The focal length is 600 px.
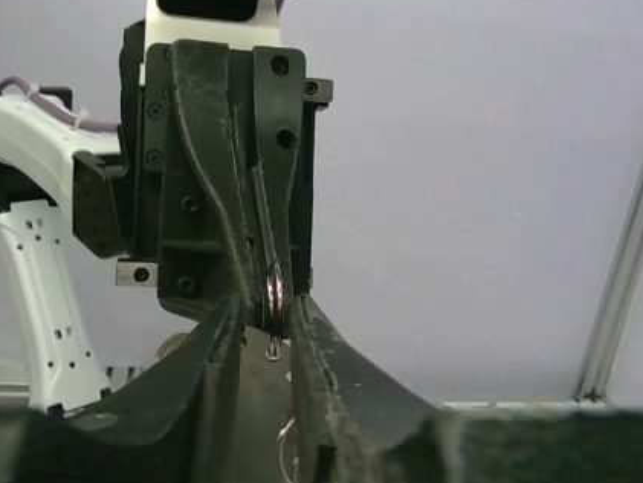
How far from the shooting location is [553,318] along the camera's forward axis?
0.980 metres

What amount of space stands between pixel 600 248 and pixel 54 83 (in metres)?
0.819

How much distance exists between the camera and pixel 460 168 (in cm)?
85.7

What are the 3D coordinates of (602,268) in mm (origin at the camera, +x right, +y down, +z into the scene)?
(434, 41, 964)

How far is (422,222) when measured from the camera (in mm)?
873

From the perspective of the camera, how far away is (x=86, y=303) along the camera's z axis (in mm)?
807

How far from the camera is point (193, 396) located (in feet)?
0.270

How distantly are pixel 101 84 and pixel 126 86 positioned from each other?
414 mm

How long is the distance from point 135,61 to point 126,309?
1.861ft

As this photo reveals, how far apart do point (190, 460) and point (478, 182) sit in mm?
845

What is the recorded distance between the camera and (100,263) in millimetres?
790

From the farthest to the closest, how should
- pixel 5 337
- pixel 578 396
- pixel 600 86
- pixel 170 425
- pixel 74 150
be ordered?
pixel 578 396 → pixel 600 86 → pixel 5 337 → pixel 74 150 → pixel 170 425

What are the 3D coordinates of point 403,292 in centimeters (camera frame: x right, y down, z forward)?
(12.1, 7.6, 90.6)

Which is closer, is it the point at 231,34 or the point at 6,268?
the point at 231,34

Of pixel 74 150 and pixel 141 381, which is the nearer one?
pixel 141 381

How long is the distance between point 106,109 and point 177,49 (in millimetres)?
560

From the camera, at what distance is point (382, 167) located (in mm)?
832

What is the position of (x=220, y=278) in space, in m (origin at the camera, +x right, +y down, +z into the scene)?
(-0.035, 0.013, 0.204)

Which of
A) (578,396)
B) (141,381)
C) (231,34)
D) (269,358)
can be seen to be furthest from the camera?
(578,396)

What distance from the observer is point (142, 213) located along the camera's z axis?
0.232 meters

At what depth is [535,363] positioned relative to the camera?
1002mm

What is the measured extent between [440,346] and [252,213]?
2.658 feet
